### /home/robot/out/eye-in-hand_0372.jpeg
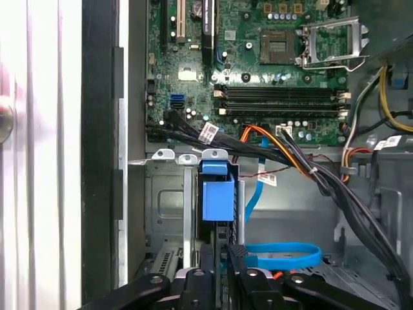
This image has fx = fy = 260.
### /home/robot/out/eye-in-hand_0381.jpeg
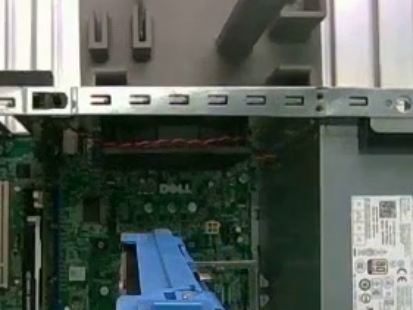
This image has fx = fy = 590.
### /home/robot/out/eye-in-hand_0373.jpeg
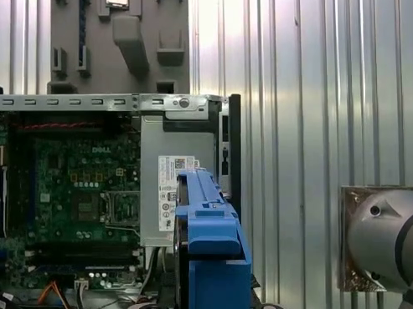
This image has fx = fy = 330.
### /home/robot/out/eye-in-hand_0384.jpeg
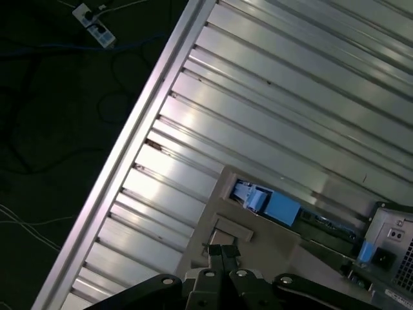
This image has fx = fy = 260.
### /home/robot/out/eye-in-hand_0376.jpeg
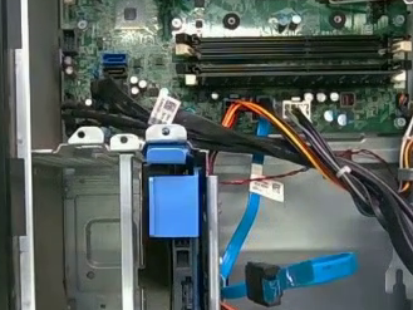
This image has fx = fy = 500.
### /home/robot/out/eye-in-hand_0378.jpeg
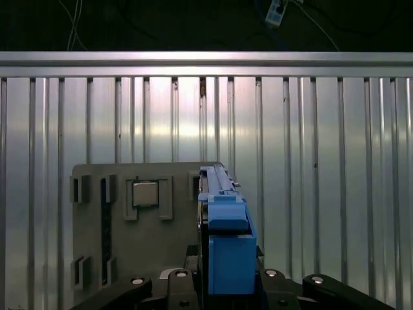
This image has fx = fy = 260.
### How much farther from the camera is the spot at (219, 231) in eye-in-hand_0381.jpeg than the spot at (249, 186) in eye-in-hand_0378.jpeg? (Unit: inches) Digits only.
4.8

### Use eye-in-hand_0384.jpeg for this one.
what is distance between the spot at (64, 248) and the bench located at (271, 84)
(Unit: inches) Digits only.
15.4

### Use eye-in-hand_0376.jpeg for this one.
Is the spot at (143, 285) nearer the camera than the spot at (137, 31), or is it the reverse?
spot at (143, 285)

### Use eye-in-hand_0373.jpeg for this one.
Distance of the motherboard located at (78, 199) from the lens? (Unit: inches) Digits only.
18.4

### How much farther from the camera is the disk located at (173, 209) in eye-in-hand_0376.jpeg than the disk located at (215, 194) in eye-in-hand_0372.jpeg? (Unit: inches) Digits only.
1.6

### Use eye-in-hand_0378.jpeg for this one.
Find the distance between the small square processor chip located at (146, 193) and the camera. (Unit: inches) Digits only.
13.4

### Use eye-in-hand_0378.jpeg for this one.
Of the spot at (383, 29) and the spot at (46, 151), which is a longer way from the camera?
spot at (383, 29)

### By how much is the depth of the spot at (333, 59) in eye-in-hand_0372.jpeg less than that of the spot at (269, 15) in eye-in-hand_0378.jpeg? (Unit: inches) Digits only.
36.4

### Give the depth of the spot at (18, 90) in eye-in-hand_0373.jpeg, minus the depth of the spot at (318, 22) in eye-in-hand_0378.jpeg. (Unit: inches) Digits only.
-29.3

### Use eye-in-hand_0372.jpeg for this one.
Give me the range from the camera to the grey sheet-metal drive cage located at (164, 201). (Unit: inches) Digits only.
12.9

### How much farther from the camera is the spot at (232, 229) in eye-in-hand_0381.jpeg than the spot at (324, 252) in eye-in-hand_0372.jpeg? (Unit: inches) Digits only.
6.0

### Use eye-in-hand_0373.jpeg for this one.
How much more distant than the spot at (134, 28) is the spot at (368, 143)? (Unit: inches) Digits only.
6.8

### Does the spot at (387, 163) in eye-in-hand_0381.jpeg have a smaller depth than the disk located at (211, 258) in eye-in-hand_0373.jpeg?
No.

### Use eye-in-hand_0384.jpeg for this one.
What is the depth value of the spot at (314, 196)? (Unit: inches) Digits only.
15.1

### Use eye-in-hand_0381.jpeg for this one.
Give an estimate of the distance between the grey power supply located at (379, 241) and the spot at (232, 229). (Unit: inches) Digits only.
5.9

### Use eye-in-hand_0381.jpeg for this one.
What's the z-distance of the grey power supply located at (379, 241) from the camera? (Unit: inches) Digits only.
14.1

